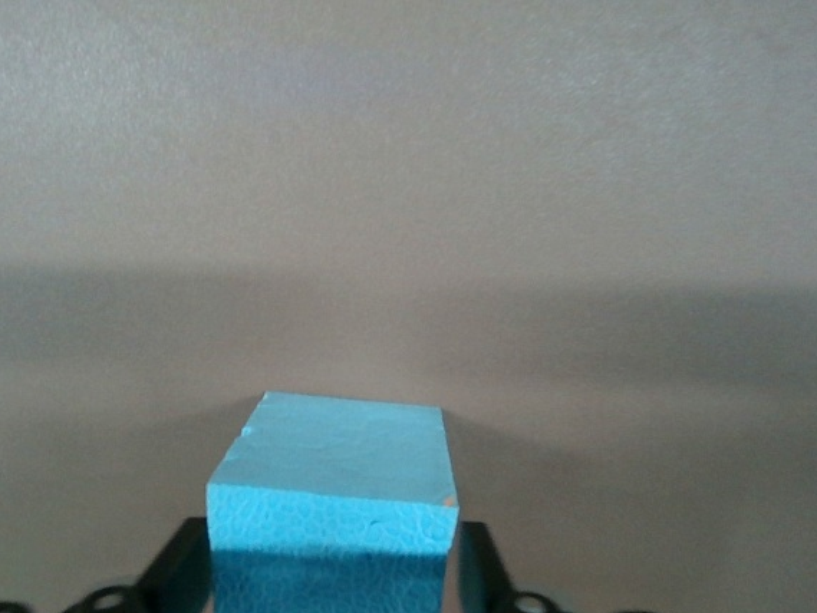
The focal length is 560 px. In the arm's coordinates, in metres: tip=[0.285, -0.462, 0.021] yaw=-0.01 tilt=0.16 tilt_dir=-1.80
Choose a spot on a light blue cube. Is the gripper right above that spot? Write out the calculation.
Light blue cube: at (332, 546)
Spot straight below the gripper: (335, 561)
Error right in the image: about 0.004 m
Error up in the image: about 0.028 m
Image right, in the arm's axes = (cos(yaw), sin(yaw)) = (cos(-0.01), sin(-0.01)) = (1.000, -0.010)
Image up, in the arm's axes = (-sin(yaw), cos(yaw)) = (0.010, 1.000)
Move = error right * image right + error up * image up = 0.004 * (1.000, -0.010) + 0.028 * (0.010, 1.000) = (0.004, 0.028) m
Goal = tip + move = (0.285, -0.462) + (0.004, 0.028) = (0.289, -0.434) m
Length of the move = sqrt(0.004^2 + 0.028^2) = 0.028 m
Lined up (within 0.02 m)? 0.028 >= 0.02, so no
